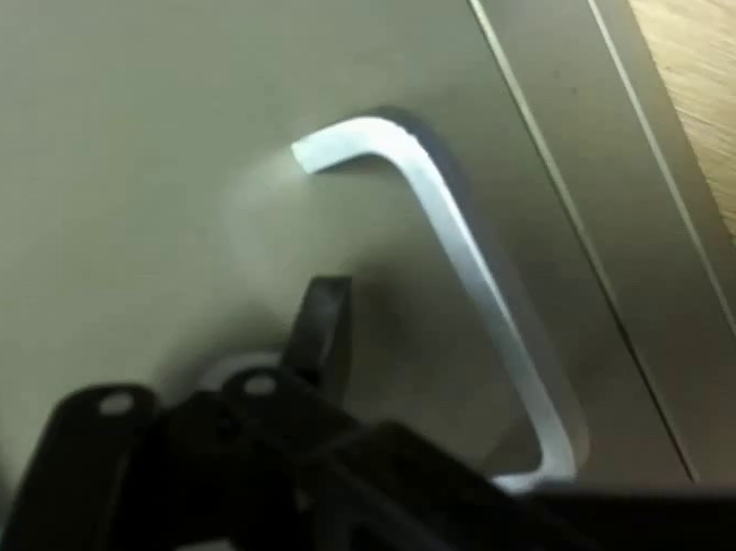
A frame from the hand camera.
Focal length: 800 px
Compared with the point at x=152, y=354, is the point at x=115, y=494 closer to the camera?

yes

How far back from the lens is the point at x=344, y=97 in cm? A rough figure will do. Tell me briefly.

The depth is 20 centimeters.

Compute the depth of the point at x=80, y=377 in camera coordinates. Use cm. A rough figure will do. Tell me briefly.

About 14 centimeters.

Check: the point at x=44, y=99 nearer than 30 centimeters to camera?

yes

What's the distance to the point at x=177, y=261 from the camera position in cm? A rough figure will do. Tell me briefly.

Close to 16 centimeters.

At what distance from the camera does the point at x=188, y=407 appear in cm? A rough figure will do. Tell me briefly.

It's about 12 centimeters away.

Distance, the point at x=344, y=97 to the point at x=177, y=261 in cm? A rough figure will do. Tell me briefly.

Just about 7 centimeters.

